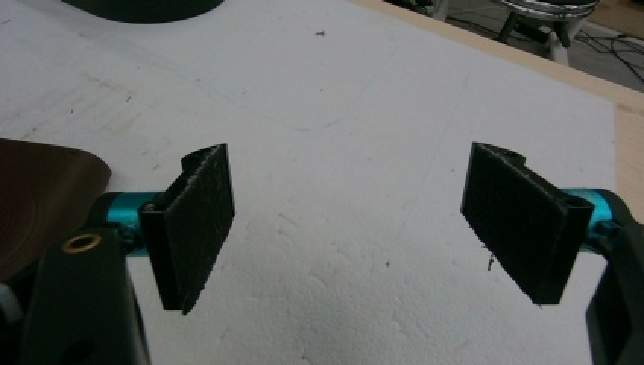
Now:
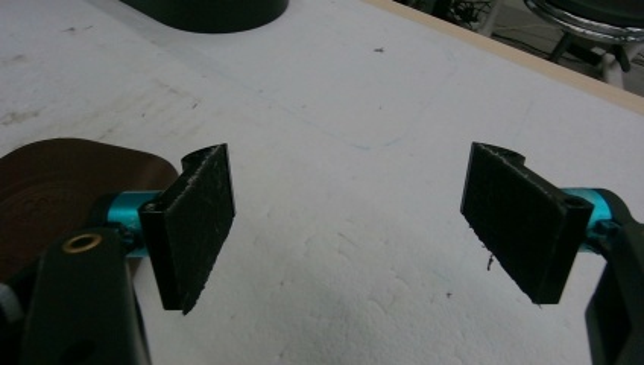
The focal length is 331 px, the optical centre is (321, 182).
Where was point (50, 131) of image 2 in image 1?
out of view
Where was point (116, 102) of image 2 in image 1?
[41, 99]
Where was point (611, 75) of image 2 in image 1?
[557, 52]
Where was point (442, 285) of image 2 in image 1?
[382, 255]
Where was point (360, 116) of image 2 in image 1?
[302, 99]
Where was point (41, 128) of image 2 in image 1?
out of view
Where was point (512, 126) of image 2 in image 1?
[450, 101]
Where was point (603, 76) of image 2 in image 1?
[551, 54]
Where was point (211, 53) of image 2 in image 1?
[146, 44]
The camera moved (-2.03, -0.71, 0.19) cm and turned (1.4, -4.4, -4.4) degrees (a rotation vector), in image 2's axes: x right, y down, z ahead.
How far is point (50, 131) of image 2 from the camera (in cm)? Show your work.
Same point in image 1: out of view, so can't triangulate
Depth: about 21.6 cm
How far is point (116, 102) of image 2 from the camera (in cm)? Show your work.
Same point in image 1: (41, 99)
Lens distortion: small
Without the rotation = (41, 99) rotated by (-1.4, 4.4, 4.4) degrees = (90, 93)
Parallax in x = 90 - 116 = -26 px
Pixels from centre = 90 - 321 = -231 px
Depth = (focal length * move right - pixels from centre * move ahead) / parallax = (331 * (-2.03) - (-231) * 0.19) / (-26) = (-671.93 - (-43.89)) / (-26) = -628.04 / (-26) = 24.2 cm
